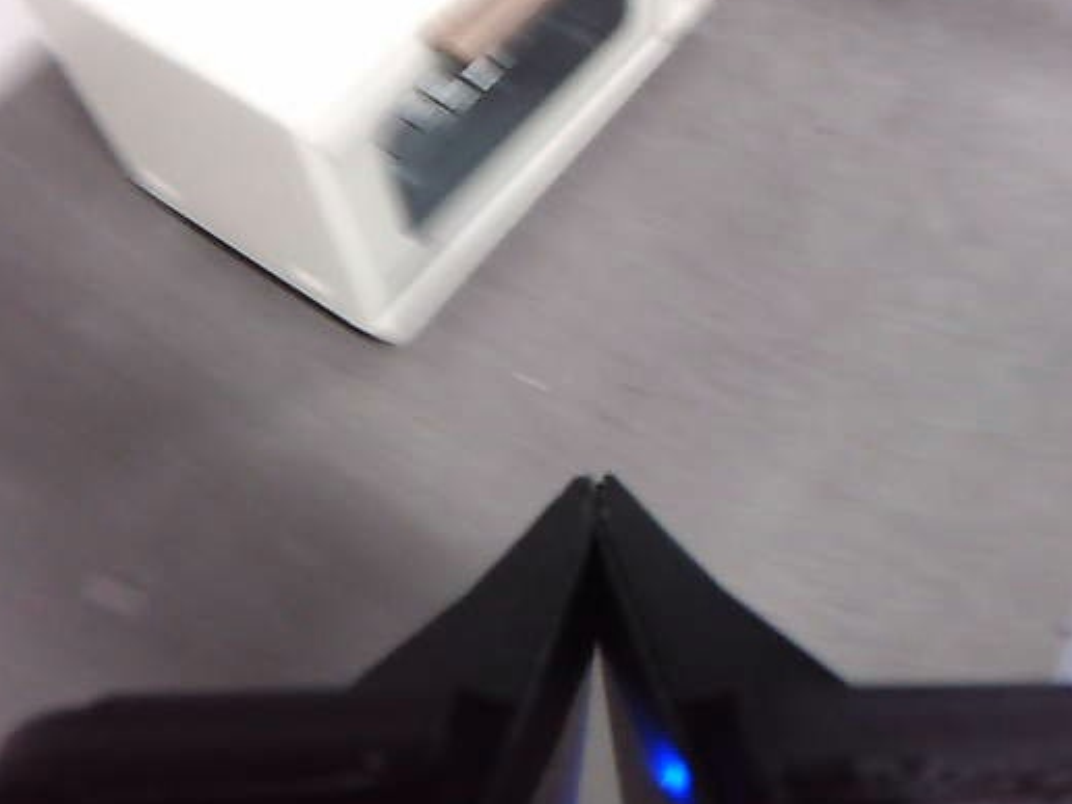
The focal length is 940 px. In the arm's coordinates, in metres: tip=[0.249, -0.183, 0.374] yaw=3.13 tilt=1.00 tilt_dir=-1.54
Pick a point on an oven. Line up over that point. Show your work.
Oven: at (361, 48)
Where the gripper would land: below the picture
Offset right in the picture ≈ -0.111 m
Offset up in the picture ≈ 0.291 m
Picture right, in the arm's axes = (cos(yaw), sin(yaw)) = (cos(3.13), sin(3.13)) = (-1.000, 0.012)
Picture up, in the arm's axes = (-sin(yaw), cos(yaw)) = (-0.012, -1.000)
Move = offset right × picture right + offset up × picture up = -0.111 × (-1.000, 0.012) + 0.291 × (-0.012, -1.000) = (0.108, -0.292) m
Target = tip + move = (0.249, -0.183) + (0.108, -0.292) = (0.357, -0.475) m
Distance to move = √(0.108² + (-0.292)²) = 0.311 m
Lined up before moving (within 0.02 m)? 0.311 ≥ 0.02, so no
